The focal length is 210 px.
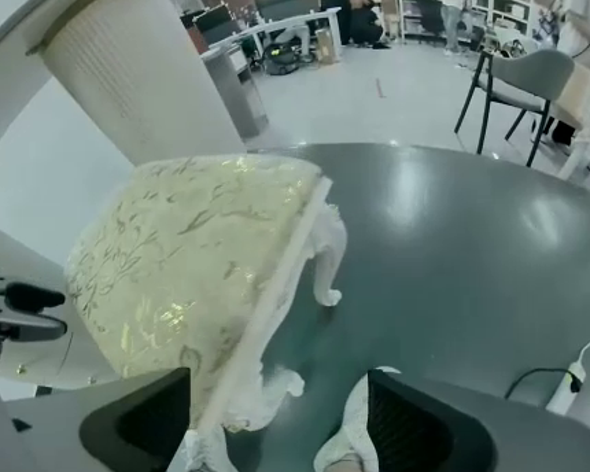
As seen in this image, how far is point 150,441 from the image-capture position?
0.112ft

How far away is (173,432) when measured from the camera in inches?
1.85

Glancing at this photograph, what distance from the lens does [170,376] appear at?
5.6cm

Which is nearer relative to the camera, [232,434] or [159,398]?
[159,398]

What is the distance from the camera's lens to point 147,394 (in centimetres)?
4.1

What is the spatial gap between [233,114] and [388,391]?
1.783m

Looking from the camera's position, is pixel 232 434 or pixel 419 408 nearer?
pixel 419 408

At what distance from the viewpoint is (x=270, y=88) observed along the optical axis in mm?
2419

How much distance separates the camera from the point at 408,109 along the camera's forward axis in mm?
1632

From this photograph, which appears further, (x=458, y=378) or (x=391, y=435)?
(x=458, y=378)

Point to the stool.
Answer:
[194, 265]

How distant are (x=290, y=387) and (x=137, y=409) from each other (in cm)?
46.1

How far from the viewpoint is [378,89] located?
75.67 inches

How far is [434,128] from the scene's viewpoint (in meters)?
1.432

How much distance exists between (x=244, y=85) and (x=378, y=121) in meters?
1.057

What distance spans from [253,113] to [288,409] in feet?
5.976

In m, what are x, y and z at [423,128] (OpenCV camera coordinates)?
(0.998, -0.861, 1.444)

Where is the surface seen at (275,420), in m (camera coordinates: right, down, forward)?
(-0.038, 0.416, 0.357)
